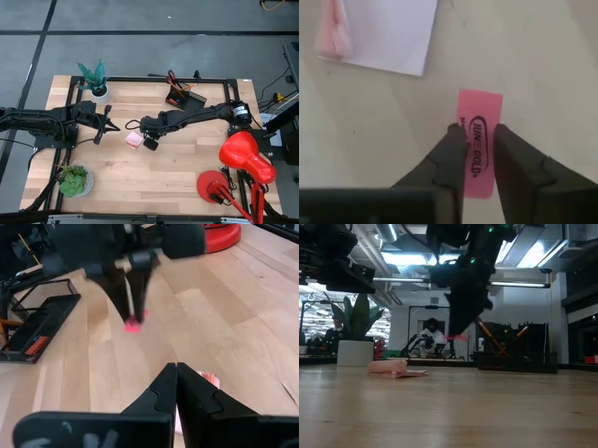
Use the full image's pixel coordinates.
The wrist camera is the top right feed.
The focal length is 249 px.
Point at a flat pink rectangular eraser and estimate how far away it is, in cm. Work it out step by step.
Location: (477, 141)
Opposite edges: (471, 197), (480, 91)
Size in pixels = sqrt((480 - 471)^2 + (197 - 91)^2) = 106 px
Actual size: about 4.3 cm
Distance from the camera = focal length * actual size / size in pixels = 249 * 4.3 / 106 = 10.1 cm
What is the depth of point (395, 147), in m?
0.174
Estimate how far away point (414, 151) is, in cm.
17.4
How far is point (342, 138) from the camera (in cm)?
17.5
